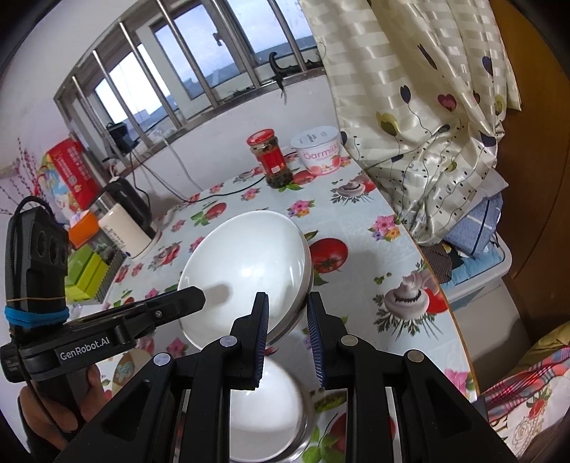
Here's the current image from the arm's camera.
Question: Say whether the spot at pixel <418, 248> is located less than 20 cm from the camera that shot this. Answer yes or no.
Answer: no

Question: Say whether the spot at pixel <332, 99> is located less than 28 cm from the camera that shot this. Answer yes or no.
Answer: no

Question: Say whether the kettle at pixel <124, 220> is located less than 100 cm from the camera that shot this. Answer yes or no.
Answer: yes

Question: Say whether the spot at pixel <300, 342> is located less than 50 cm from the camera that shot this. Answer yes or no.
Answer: yes

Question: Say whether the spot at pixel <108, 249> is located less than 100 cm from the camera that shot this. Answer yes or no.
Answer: yes

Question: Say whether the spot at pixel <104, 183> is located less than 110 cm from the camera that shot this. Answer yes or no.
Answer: yes

